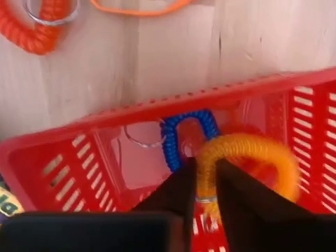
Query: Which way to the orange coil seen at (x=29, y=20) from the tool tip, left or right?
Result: Left.
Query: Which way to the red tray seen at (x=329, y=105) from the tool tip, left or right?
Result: Right.
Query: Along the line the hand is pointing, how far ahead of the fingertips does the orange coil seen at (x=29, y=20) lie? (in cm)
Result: 2.9 cm.
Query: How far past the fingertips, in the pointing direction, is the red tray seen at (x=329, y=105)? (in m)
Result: 0.017 m.
